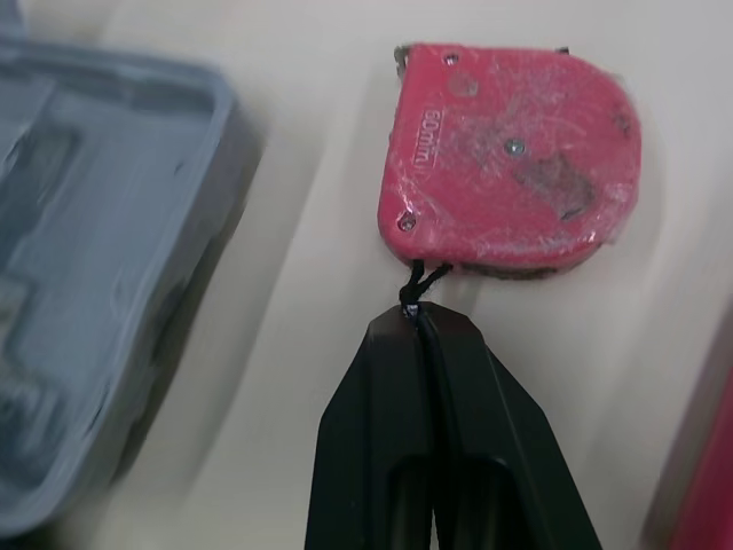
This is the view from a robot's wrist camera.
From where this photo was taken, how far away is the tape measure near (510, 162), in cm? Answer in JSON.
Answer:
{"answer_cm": 9.9}
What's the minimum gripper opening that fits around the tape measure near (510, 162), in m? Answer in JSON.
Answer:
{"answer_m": 0.055}
